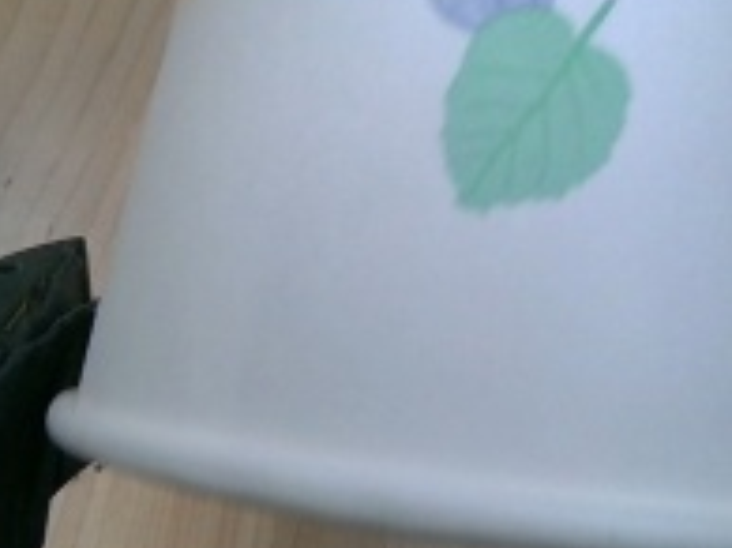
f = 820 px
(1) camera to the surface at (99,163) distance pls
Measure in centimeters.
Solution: approx. 21.0 centimeters
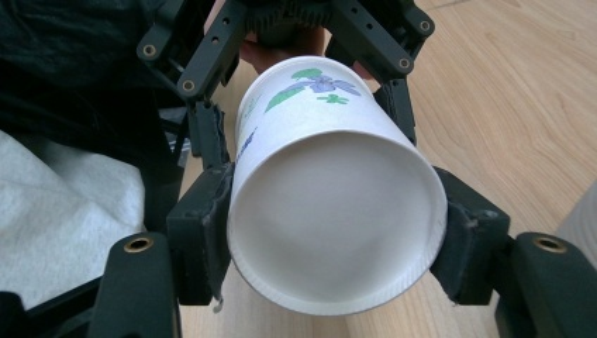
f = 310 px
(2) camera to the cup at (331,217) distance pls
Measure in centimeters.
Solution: approx. 7.3 centimeters
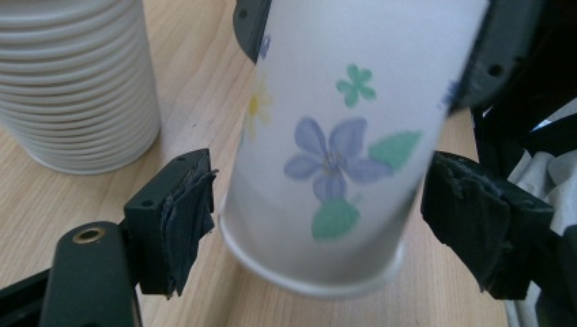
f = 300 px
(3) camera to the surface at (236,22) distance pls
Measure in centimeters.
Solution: approx. 8.9 centimeters
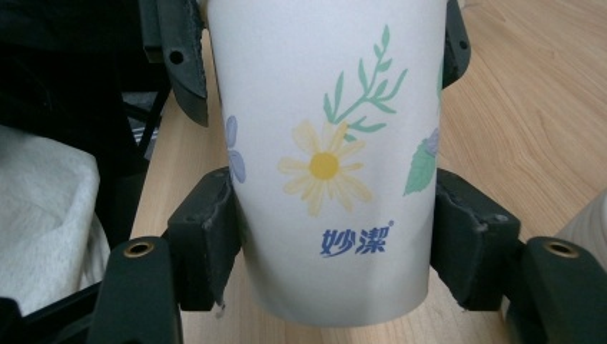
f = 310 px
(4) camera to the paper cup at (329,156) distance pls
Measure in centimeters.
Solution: approx. 6.4 centimeters
